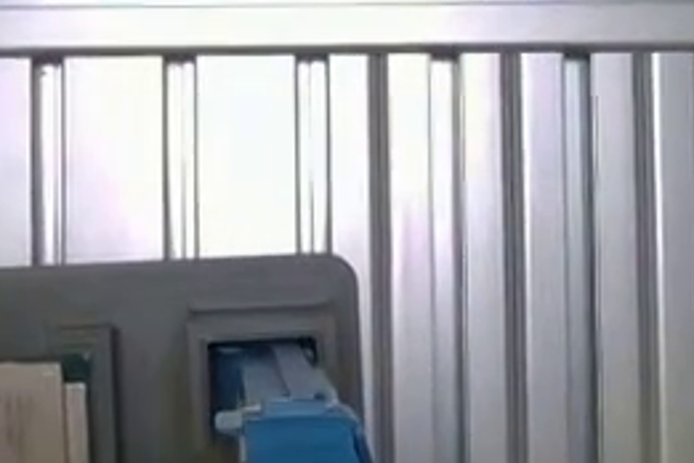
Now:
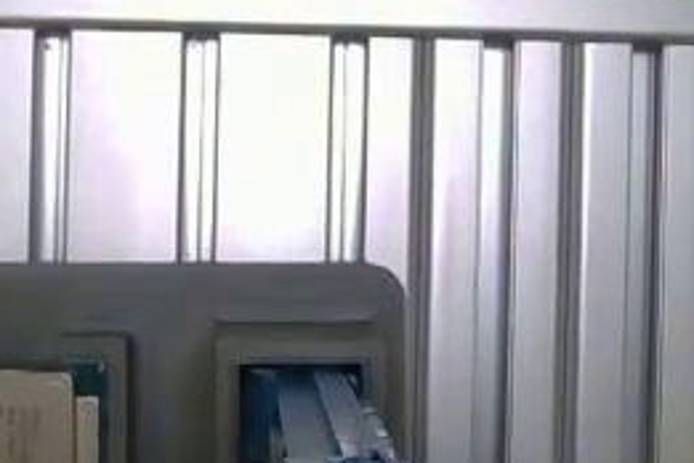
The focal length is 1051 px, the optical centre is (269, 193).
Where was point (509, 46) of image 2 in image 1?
[454, 58]
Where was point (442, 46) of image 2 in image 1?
[394, 60]
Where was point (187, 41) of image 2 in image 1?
[167, 64]
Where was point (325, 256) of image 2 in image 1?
[296, 250]
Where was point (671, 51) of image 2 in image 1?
[598, 58]
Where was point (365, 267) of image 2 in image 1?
[322, 256]
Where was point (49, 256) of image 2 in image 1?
[49, 260]
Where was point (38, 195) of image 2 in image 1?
[39, 206]
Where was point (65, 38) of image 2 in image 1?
[58, 65]
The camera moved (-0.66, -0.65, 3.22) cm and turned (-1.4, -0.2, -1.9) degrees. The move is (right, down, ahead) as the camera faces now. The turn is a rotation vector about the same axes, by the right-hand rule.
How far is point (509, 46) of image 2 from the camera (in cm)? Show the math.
Same point in image 1: (454, 58)
Lens distortion: small
Corrected for the turn = (454, 58) rotated by (1.4, 0.2, 1.9) degrees = (463, 38)
Shift in x = 463 - 509 = -46 px
Pixels from centre = 463 - 269 = 194 px
Depth = (focal length * move right - pixels from centre * move ahead) / shift = (1051 * (-0.66) - 194 * 3.22) / (-46) = (-693.66 - 624.68) / (-46) = -1318.34 / (-46) = 28.7 cm
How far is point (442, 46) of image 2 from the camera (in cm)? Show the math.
Same point in image 1: (394, 60)
Lens distortion: small
Corrected for the turn = (394, 60) rotated by (1.4, 0.2, 1.9) degrees = (403, 38)
Shift in x = 403 - 442 = -39 px
Pixels from centre = 403 - 269 = 134 px
Depth = (focal length * move right - pixels from centre * move ahead) / shift = (1051 * (-0.66) - 134 * 3.22) / (-39) = (-693.66 - 431.48) / (-39) = -1125.14 / (-39) = 28.8 cm
